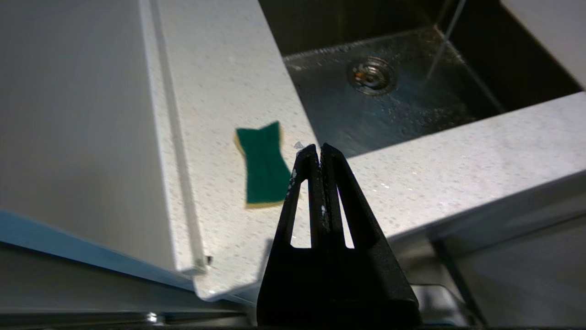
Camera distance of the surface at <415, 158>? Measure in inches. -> 14in from the camera.
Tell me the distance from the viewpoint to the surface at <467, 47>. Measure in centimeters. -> About 70cm from the camera.
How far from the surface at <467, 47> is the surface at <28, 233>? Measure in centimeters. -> Around 85cm.
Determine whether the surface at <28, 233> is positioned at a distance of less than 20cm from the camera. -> Yes.
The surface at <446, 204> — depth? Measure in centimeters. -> Somewhere near 33cm.
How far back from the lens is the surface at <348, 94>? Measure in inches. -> That's 26in.
